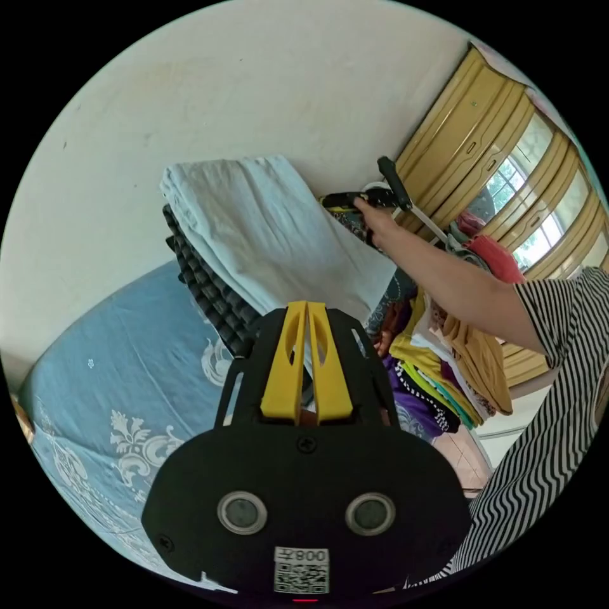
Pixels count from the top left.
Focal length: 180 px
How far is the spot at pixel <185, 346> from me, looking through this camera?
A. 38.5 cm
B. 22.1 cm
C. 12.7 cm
A
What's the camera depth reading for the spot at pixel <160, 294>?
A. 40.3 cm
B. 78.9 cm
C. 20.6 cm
A
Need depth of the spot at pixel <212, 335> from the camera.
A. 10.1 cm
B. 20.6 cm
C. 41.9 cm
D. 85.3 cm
C
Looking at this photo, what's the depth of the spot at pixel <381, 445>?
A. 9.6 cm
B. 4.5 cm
B
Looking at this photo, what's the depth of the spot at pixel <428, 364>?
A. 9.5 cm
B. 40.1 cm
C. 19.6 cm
B
